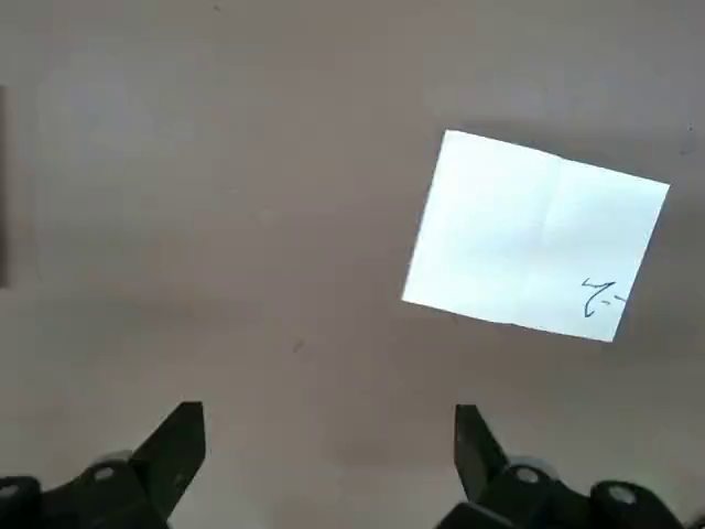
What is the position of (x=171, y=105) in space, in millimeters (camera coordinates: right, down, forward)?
(-205, -185, 474)

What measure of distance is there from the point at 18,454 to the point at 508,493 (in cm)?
70.9

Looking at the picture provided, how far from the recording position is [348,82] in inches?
18.74

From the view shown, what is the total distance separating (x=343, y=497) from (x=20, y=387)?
1.486 ft

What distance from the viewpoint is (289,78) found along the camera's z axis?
473 millimetres

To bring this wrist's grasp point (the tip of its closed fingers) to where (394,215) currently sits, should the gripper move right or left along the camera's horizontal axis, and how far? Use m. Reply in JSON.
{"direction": "right", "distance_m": 0.057}

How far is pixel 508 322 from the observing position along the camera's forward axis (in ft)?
1.792

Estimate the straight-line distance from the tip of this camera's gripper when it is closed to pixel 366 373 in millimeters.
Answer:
414

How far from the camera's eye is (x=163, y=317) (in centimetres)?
53.2

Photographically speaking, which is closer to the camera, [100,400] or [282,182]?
[282,182]

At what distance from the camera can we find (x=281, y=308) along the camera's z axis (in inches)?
21.06

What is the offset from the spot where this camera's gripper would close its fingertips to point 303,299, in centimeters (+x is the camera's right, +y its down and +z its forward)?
(-5.5, -1.5, 37.7)

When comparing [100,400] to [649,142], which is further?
[100,400]

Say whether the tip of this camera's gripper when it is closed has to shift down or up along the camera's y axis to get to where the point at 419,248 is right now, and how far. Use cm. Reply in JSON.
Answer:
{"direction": "up", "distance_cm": 7.8}

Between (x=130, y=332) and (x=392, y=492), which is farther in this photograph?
(x=392, y=492)

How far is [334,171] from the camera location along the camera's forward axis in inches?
19.63

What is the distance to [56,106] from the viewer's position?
47.0 centimetres

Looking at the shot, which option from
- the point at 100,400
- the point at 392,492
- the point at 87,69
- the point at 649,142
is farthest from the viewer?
the point at 392,492

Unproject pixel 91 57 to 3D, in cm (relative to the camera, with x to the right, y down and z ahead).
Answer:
(-28.5, -23.1, 46.0)

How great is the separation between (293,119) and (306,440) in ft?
1.358

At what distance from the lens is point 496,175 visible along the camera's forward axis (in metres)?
0.500

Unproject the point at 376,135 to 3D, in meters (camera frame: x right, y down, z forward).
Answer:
(0.025, -0.156, 0.491)

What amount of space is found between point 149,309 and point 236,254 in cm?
13.2

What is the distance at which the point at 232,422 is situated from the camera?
57.0 cm

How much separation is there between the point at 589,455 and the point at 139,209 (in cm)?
68.5

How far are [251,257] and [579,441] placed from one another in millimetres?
518

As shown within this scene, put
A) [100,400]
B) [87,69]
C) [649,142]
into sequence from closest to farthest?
[87,69], [649,142], [100,400]
